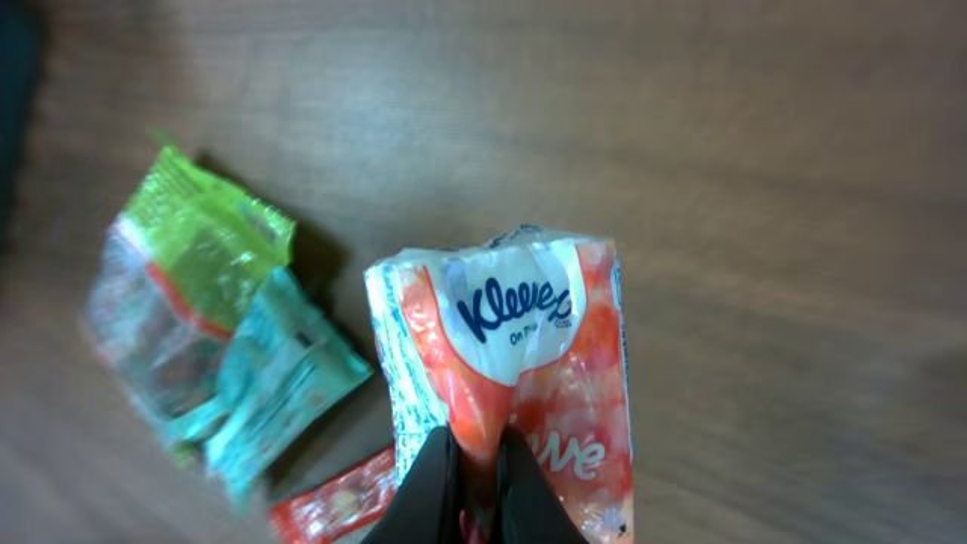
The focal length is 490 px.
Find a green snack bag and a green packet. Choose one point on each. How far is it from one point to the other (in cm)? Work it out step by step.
Green snack bag: pixel (197, 247), depth ~ 28.6 cm
Green packet: pixel (293, 367), depth ~ 24.7 cm
Gap in the image plane ~ 9.6 cm
Depth gap = 28.6 - 24.7 = 3.9 cm
Total distance = sqrt(gap in the image plane**2 + depth gap**2) = sqrt(9.6**2 + 3.9**2) = 10.4 cm
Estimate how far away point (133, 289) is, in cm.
30.4
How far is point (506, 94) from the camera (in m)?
0.25
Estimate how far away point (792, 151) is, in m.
0.20
